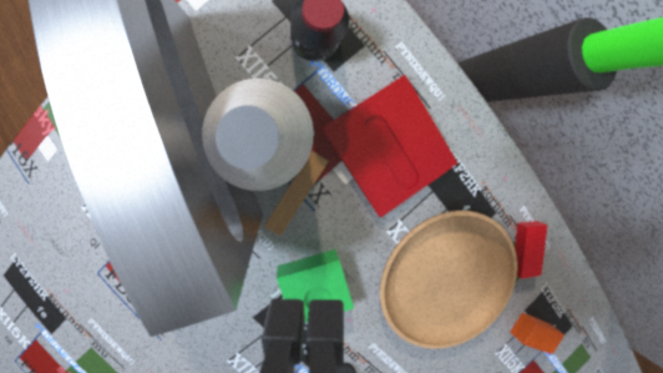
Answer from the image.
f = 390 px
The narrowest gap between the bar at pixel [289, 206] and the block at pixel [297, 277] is 1.2 inches.
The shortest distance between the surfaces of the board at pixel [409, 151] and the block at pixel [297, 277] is 2.1 inches.
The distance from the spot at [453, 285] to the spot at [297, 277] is 6.8 inches.
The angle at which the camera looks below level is 79°.
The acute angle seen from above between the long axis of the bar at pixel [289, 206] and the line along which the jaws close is 57°.
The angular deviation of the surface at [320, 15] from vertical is 90°.
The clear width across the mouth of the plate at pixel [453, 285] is 5.8 inches.
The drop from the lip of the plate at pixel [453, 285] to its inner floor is 0.7 inches.
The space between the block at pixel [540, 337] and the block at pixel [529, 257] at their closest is 2.2 inches.
